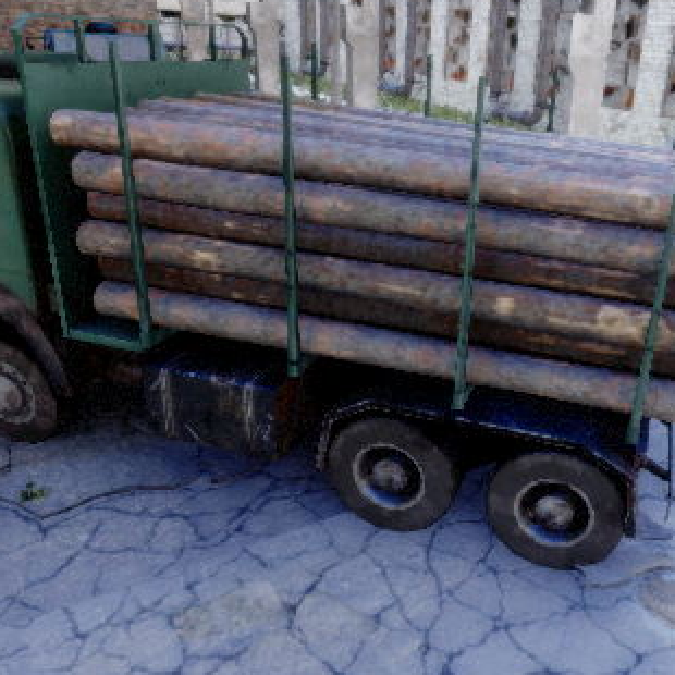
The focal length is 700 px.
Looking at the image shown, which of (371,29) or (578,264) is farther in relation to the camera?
(371,29)

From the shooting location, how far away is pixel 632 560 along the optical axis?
20.2 ft

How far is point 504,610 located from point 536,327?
2.51 metres

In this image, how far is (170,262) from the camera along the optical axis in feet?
21.1

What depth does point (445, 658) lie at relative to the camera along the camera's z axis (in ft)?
17.8

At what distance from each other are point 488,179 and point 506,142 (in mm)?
1721

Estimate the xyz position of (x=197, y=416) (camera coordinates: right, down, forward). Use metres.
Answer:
(-1.24, 0.75, 7.00)

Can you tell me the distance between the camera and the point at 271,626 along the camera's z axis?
231 inches

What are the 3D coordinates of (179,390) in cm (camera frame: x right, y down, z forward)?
(-139, 50, 697)

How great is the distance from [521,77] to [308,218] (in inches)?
1394

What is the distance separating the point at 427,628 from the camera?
5712 millimetres

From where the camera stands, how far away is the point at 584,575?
5.90 metres

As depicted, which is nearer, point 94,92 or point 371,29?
point 94,92

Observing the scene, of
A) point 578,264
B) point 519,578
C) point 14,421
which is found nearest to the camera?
point 578,264

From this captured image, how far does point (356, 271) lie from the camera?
5705mm

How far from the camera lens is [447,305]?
5.40 meters

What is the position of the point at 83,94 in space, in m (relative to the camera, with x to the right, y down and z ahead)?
(-2.17, -2.18, 6.83)

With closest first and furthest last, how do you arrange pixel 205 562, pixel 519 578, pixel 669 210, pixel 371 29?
pixel 669 210 < pixel 519 578 < pixel 205 562 < pixel 371 29

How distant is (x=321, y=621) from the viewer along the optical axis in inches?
229

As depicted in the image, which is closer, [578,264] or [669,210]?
[669,210]

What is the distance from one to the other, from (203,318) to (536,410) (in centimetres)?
306

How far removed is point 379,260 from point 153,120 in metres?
2.16

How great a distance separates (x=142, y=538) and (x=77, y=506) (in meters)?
0.82
